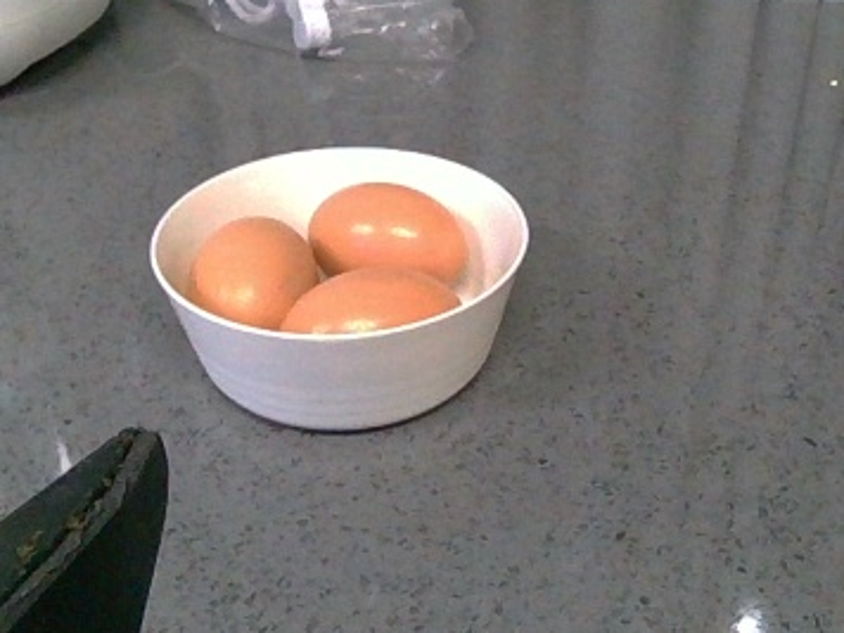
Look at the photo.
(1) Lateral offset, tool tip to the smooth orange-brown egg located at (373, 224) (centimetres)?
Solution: Just about 3.7 centimetres to the left.
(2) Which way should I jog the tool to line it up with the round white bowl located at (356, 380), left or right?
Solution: Left, judging by the image.
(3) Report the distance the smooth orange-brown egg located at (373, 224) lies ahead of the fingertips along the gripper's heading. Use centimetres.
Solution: About 20.7 centimetres, forward only.
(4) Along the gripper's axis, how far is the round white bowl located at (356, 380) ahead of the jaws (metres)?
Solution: About 0.135 metres.
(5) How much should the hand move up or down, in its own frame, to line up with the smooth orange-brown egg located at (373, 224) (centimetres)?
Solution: Shift 8.4 centimetres down.
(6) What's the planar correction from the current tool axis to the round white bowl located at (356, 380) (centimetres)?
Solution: Shift 3.6 centimetres to the left and 9.5 centimetres down.
